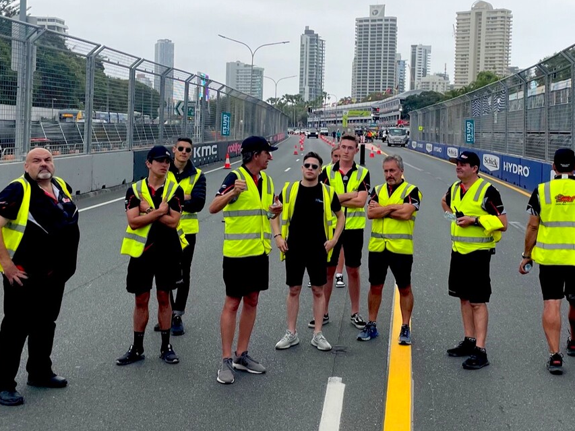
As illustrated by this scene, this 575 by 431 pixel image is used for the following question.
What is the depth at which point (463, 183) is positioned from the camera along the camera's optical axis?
591 centimetres

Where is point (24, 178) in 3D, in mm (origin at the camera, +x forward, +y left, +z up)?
(4887, 1696, 239)

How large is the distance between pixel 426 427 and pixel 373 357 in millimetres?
1401

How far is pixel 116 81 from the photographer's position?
2023 centimetres

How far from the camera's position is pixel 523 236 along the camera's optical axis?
1252cm

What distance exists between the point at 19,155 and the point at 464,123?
2701 centimetres

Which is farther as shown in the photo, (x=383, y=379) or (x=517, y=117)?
(x=517, y=117)

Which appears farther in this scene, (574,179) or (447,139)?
(447,139)

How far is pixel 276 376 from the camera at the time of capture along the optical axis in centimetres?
538

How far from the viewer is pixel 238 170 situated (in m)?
5.57

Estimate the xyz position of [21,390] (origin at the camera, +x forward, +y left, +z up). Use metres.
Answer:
(5.01, 1.76, -1.15)

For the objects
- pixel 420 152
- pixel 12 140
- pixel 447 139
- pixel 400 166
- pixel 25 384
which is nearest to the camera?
pixel 25 384

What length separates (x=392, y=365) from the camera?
18.5ft

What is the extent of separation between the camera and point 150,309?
7150mm

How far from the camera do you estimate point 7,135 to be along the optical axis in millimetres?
14415

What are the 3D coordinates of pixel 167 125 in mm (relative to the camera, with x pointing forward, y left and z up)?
(25366, 4018, 3003)

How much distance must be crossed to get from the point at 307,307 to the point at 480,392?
263cm

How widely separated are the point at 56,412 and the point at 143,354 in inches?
48.3

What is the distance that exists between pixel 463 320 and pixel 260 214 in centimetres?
188

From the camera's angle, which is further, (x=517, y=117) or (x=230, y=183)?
(x=517, y=117)

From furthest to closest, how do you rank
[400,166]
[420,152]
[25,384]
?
1. [420,152]
2. [400,166]
3. [25,384]

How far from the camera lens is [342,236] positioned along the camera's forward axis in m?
7.05

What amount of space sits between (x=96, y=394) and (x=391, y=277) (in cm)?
489
